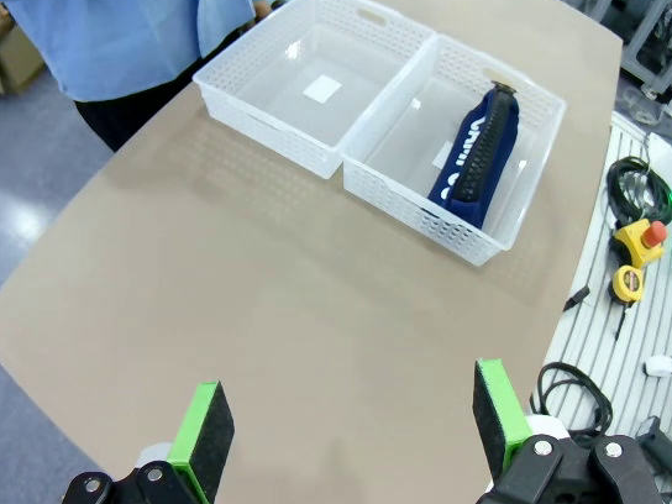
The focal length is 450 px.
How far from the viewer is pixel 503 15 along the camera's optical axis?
30.34 inches

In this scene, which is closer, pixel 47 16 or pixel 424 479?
pixel 424 479

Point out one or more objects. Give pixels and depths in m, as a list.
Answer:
- bare tabletop (289, 311): 0.477 m

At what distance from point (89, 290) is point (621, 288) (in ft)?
2.55

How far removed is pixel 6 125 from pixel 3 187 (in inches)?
15.36

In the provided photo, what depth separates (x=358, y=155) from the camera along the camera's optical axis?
537mm

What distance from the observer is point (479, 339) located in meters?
0.48

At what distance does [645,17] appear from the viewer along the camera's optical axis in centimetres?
150.0

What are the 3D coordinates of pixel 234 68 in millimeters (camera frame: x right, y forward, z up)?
(-137, 565, 250)

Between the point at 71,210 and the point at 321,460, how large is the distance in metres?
0.42

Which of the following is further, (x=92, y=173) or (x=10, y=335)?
(x=92, y=173)

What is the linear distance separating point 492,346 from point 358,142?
0.922ft

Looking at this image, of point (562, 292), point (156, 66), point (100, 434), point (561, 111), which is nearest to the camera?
point (100, 434)

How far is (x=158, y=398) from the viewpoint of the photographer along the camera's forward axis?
0.42 metres

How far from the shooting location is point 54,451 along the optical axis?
114.0 cm

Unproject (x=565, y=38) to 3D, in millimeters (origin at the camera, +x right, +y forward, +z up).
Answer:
(474, 767, 437)

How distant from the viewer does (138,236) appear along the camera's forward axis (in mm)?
496

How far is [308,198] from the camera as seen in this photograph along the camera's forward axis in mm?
540
